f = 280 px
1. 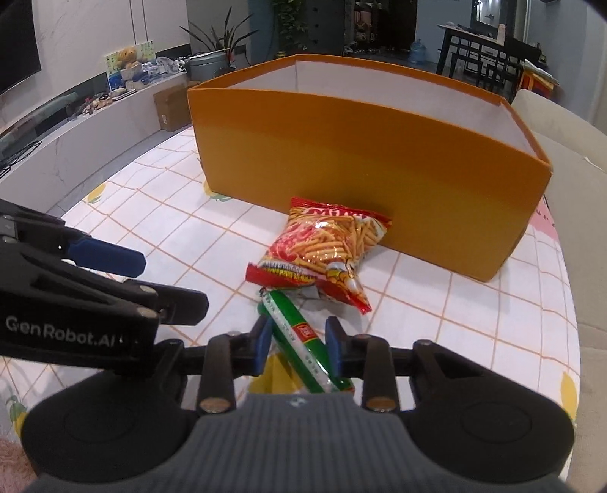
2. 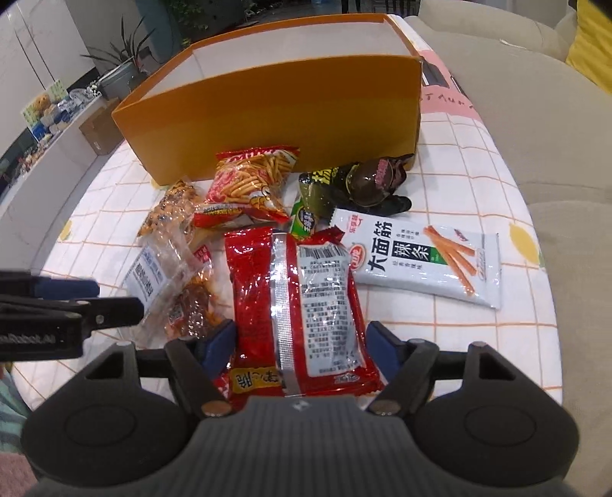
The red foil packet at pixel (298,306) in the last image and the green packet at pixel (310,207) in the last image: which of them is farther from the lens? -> Farther: the green packet
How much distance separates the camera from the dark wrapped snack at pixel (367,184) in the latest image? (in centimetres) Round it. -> Around 21 cm.
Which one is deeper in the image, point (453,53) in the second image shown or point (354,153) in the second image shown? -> It's point (453,53) in the second image shown.
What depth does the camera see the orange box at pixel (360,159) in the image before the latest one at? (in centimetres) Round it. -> The depth is 18 cm.
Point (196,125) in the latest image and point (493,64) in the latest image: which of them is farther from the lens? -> Looks like point (493,64) in the latest image.
